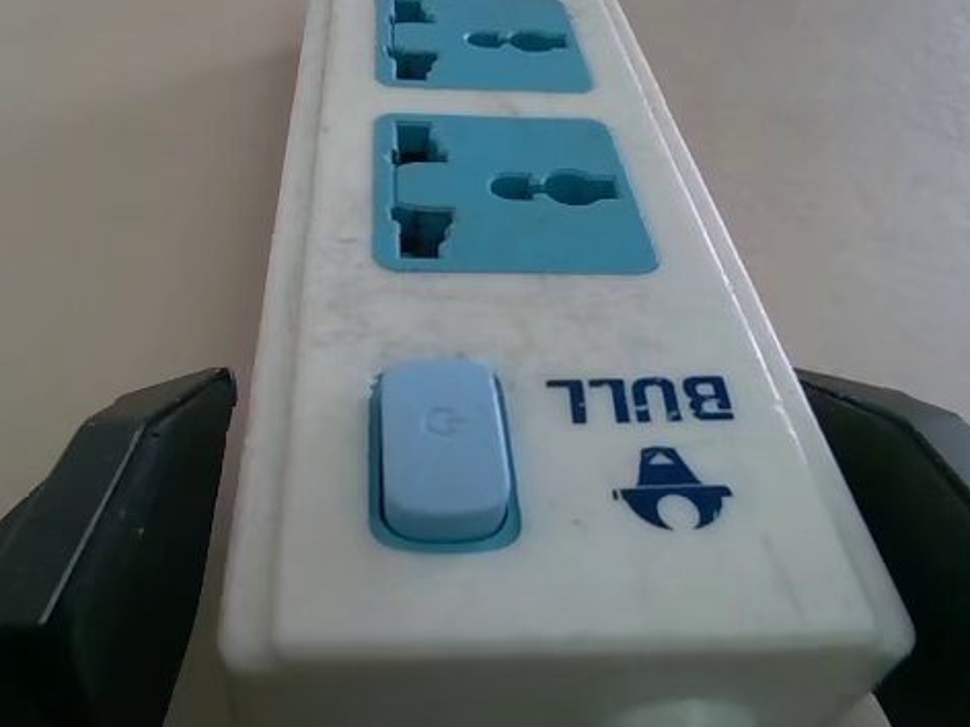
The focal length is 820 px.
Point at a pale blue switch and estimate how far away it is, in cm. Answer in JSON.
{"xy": [440, 448], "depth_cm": 7.0}
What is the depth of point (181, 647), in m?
0.08
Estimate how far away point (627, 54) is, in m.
0.12
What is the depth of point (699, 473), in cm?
7.2
